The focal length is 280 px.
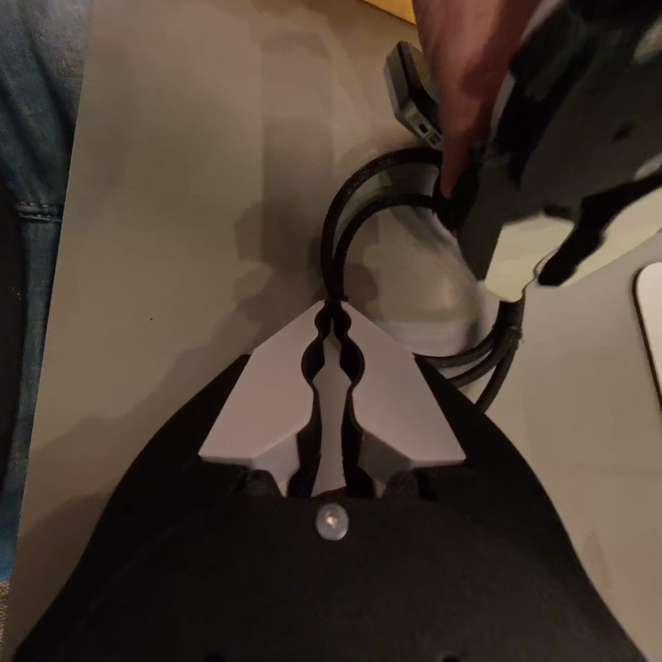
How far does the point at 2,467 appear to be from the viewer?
16.7 centimetres

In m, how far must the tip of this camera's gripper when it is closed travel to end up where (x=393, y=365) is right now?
0.07

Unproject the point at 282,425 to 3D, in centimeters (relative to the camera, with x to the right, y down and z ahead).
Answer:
(-1.2, 2.4, 7.1)

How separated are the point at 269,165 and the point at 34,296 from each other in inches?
6.76

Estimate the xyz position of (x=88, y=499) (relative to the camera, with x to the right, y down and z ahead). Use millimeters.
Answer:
(-123, 85, 141)

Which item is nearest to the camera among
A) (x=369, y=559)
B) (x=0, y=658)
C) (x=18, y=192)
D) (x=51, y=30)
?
(x=369, y=559)

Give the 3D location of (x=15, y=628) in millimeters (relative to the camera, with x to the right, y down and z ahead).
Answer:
(-145, 137, 128)

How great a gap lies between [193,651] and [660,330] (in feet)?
1.10

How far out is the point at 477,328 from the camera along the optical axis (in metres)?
0.20

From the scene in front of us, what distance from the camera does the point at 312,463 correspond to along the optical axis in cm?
16.0

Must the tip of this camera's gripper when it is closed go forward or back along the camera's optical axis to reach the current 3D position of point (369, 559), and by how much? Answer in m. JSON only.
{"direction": "back", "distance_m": 0.107}

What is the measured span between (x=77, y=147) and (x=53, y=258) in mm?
72

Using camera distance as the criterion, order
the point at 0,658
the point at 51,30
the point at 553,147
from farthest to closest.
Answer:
the point at 51,30 → the point at 0,658 → the point at 553,147

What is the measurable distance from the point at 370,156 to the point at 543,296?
0.17 m

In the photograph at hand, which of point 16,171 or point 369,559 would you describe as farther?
point 16,171

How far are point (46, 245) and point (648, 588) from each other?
1.501ft

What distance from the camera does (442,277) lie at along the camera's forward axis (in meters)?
0.20

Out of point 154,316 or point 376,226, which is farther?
point 376,226

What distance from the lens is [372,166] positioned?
18.7 centimetres

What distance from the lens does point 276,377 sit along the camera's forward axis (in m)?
0.09

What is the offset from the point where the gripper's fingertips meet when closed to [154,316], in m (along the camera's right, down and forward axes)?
(-0.103, 0.007, 0.009)

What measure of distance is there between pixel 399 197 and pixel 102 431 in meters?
0.23

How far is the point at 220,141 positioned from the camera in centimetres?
18.6

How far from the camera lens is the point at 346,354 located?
0.11 metres

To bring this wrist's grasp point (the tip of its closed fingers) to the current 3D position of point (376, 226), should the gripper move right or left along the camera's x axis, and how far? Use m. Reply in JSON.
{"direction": "right", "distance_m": 0.032}

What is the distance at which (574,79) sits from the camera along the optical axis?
0.06 meters

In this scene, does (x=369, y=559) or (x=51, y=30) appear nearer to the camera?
(x=369, y=559)
